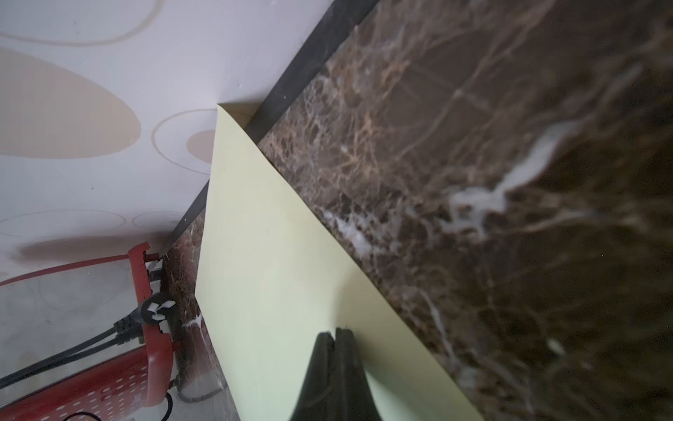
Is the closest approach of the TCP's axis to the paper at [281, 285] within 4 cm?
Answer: yep
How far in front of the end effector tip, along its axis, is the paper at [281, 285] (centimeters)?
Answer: 3.3 cm
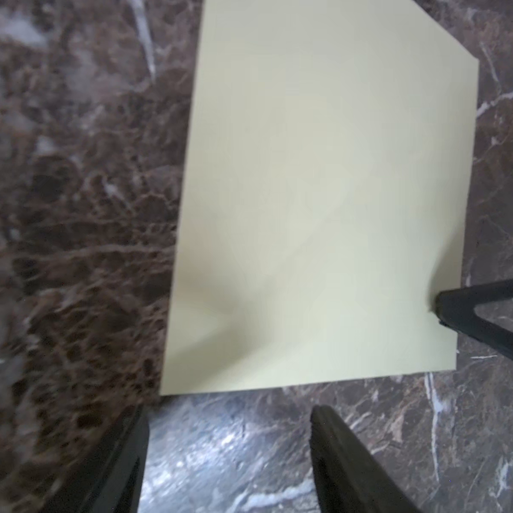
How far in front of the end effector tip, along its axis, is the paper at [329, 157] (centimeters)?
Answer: 8.0 cm
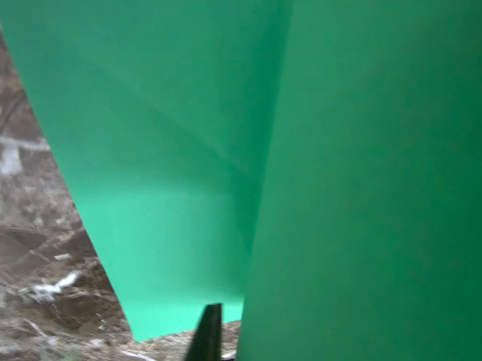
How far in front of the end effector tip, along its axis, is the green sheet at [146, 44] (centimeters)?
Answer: 4.0 cm
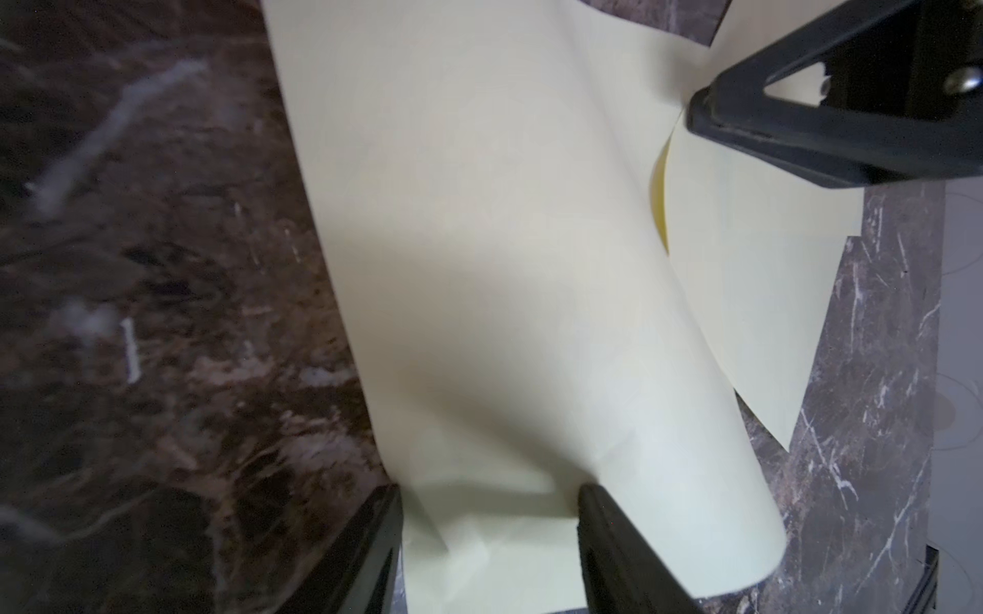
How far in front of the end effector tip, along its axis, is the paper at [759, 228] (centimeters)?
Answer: 12.1 cm
